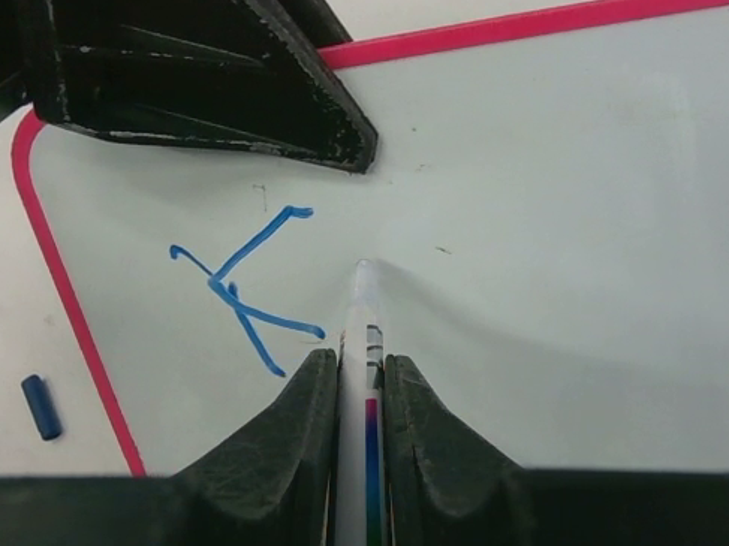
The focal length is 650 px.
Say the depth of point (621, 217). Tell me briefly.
It's roughly 17.4 centimeters from the lens.
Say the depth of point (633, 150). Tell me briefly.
It's roughly 16.7 centimeters from the lens.
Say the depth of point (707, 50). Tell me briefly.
It's roughly 15.5 centimeters from the lens.
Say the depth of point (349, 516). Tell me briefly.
It's roughly 10.1 centimeters from the lens.
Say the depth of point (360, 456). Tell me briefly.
It's roughly 11.0 centimeters from the lens.
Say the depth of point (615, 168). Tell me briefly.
It's roughly 16.9 centimeters from the lens.
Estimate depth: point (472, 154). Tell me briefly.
17.7 centimeters from the camera.
